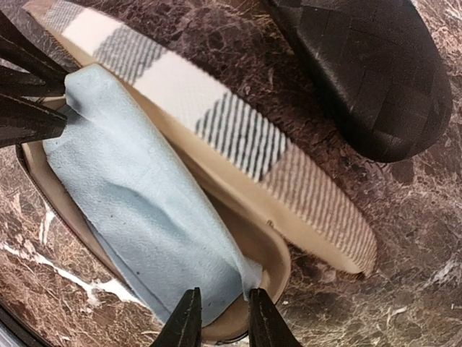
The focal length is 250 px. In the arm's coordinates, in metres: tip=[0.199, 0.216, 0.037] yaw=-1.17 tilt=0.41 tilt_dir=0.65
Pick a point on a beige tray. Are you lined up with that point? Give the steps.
Beige tray: pixel (278, 256)
Spot straight below the gripper: (227, 291)
Offset right in the picture ≈ 0.021 m
Offset up in the picture ≈ 0.017 m
Picture right, in the arm's axes = (cos(yaw), sin(yaw)) = (cos(-1.17), sin(-1.17)) = (0.390, -0.921)
Picture up, in the arm's axes = (-sin(yaw), cos(yaw)) = (0.921, 0.390)
Move = offset right × picture right + offset up × picture up = 0.021 × (0.390, -0.921) + 0.017 × (0.921, 0.390) = (0.024, -0.013) m
Target = tip + move = (0.199, 0.216) + (0.024, -0.013) = (0.223, 0.203) m
Length of the move = √(0.024² + (-0.013)²) = 0.027 m
Lined up (within 0.02 m)? 0.027 ≥ 0.02, so no
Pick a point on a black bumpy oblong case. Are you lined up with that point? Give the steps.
Black bumpy oblong case: pixel (368, 72)
Spot straight below the gripper: (227, 291)
Offset right in the picture ≈ 0.054 m
Offset up in the picture ≈ 0.089 m
Picture right, in the arm's axes = (cos(yaw), sin(yaw)) = (cos(-1.17), sin(-1.17)) = (0.390, -0.921)
Picture up, in the arm's axes = (-sin(yaw), cos(yaw)) = (0.921, 0.390)
Move = offset right × picture right + offset up × picture up = 0.054 × (0.390, -0.921) + 0.089 × (0.921, 0.390) = (0.103, -0.015) m
Target = tip + move = (0.199, 0.216) + (0.103, -0.015) = (0.302, 0.201) m
Length of the move = √(0.103² + (-0.015)²) = 0.104 m
Lined up (within 0.02 m)? 0.104 ≥ 0.02, so no
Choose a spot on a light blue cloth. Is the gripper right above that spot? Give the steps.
Light blue cloth: pixel (137, 195)
Spot straight below the gripper: (227, 291)
Offset right in the picture ≈ -0.041 m
Offset up in the picture ≈ 0.042 m
Picture right, in the arm's axes = (cos(yaw), sin(yaw)) = (cos(-1.17), sin(-1.17)) = (0.390, -0.921)
Picture up, in the arm's axes = (-sin(yaw), cos(yaw)) = (0.921, 0.390)
Move = offset right × picture right + offset up × picture up = -0.041 × (0.390, -0.921) + 0.042 × (0.921, 0.390) = (0.023, 0.054) m
Target = tip + move = (0.199, 0.216) + (0.023, 0.054) = (0.222, 0.270) m
Length of the move = √(0.023² + 0.054²) = 0.059 m
Lined up (within 0.02 m)? 0.059 ≥ 0.02, so no
